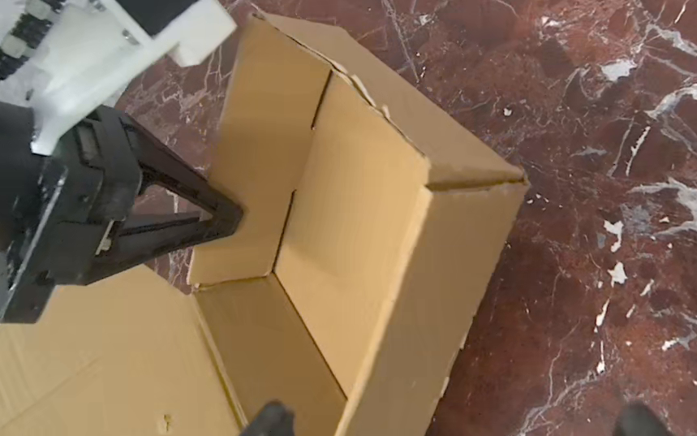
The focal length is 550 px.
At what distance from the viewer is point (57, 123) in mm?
246

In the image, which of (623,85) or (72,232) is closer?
(72,232)

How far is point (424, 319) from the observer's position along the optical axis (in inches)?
9.13

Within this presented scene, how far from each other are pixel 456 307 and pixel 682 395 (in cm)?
12.6

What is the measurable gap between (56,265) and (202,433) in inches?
3.91

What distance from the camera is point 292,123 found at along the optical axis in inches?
12.77

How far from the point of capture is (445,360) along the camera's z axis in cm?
25.6

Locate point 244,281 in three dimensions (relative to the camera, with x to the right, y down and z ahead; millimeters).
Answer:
(-59, 33, 361)

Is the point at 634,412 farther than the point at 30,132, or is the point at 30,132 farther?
the point at 30,132

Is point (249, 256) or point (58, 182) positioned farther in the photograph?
point (249, 256)

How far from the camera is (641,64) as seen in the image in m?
0.315

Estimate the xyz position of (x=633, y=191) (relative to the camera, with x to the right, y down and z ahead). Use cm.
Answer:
(16.6, -1.3, 29.9)

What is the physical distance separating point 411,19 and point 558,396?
29.5cm

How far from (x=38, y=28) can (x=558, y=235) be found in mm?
273

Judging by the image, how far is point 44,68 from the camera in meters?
0.247

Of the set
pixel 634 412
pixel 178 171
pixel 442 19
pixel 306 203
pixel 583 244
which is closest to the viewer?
pixel 634 412

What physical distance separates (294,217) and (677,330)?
0.222 meters

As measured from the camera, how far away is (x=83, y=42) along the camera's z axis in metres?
0.237

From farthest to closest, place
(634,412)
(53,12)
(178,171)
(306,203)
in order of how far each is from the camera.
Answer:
(306,203)
(178,171)
(53,12)
(634,412)

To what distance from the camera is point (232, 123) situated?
306mm

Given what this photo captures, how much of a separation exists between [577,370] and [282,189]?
0.629ft

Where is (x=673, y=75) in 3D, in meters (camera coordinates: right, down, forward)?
(0.199, -0.080, 0.301)

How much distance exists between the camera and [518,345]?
318 millimetres
